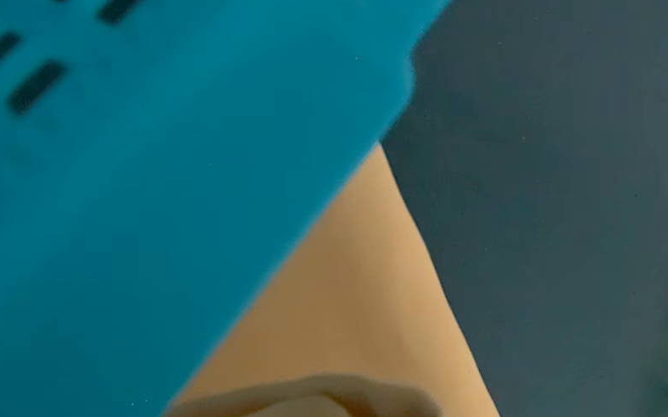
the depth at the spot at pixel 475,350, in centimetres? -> Roughly 22.4 cm from the viewpoint.
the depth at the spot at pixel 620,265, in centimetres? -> Roughly 26.8 cm from the viewpoint.
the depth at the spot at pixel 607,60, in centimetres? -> Roughly 23.3 cm from the viewpoint.
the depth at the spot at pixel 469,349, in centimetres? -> Roughly 22.2 cm from the viewpoint.
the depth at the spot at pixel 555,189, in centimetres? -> Roughly 23.1 cm from the viewpoint.
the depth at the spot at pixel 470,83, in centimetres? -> Roughly 19.7 cm from the viewpoint.
